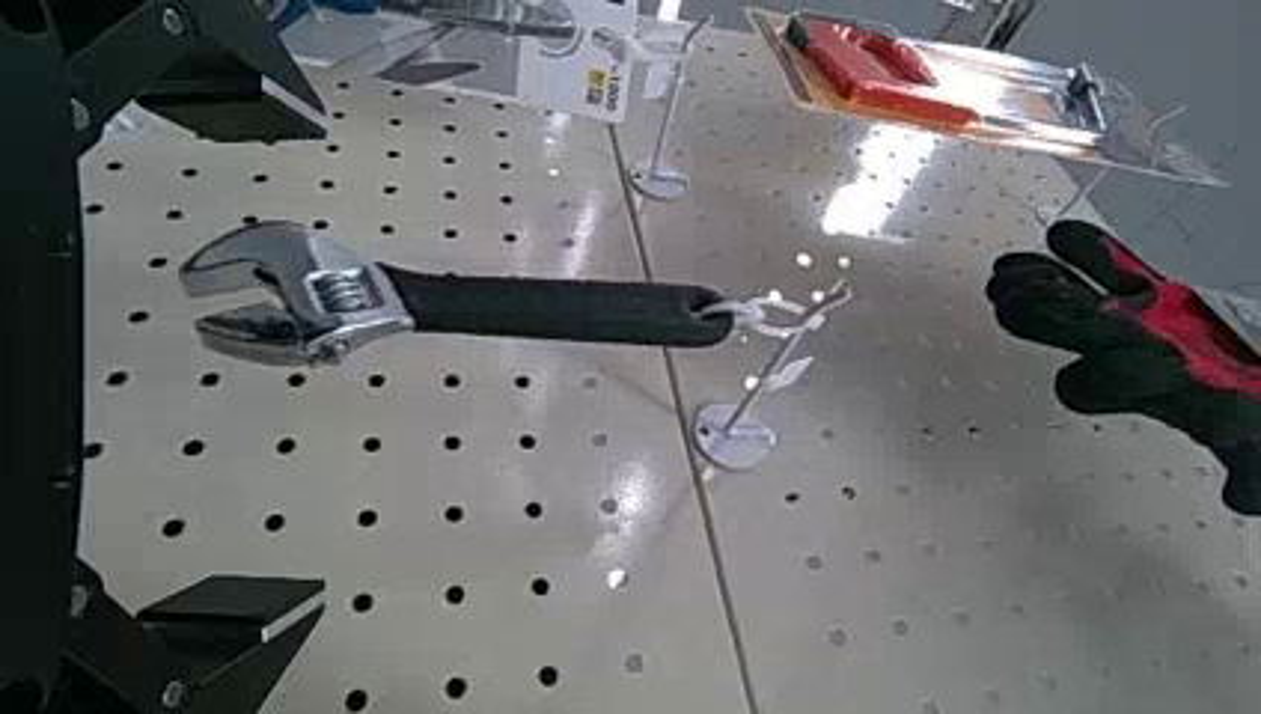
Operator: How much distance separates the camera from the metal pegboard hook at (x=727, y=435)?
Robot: Roughly 28.0 cm.
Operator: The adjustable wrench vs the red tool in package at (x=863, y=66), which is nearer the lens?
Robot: The adjustable wrench.
